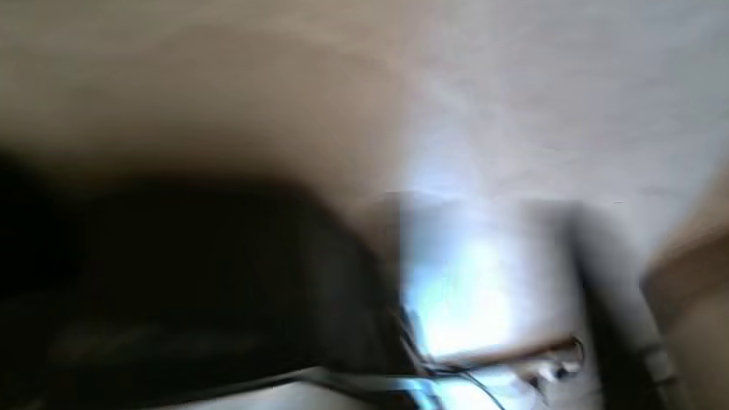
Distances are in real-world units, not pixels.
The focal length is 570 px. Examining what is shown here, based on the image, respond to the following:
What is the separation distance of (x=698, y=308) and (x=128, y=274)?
820 millimetres

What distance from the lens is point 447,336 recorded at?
998mm

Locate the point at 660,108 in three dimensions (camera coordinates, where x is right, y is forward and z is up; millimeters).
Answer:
(322, 590, 106)

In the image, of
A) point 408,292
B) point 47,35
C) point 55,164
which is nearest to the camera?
point 47,35

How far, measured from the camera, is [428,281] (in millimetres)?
821

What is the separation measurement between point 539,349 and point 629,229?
0.446 metres

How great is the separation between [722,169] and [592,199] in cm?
18.7

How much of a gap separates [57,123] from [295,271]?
210mm

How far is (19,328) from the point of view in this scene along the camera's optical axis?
35.1 cm

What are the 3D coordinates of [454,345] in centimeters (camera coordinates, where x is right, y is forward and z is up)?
(16.9, 104.6, -26.4)

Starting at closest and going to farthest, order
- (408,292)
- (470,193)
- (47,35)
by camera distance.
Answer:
(47,35), (470,193), (408,292)

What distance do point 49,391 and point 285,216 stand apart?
0.790 feet

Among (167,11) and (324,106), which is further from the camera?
(324,106)

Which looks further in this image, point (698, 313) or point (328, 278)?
point (698, 313)

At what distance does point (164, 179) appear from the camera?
55.0cm

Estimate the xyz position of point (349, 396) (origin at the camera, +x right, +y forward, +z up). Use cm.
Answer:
(-1.1, 45.2, -15.3)

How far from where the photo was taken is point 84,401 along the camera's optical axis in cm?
32.7

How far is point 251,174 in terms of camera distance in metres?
0.570

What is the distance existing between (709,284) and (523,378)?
1.588 ft

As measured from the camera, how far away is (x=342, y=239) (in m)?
0.637

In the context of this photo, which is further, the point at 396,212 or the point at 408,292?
the point at 408,292

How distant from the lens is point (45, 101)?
45.2 cm

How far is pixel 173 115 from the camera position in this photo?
19.29 inches
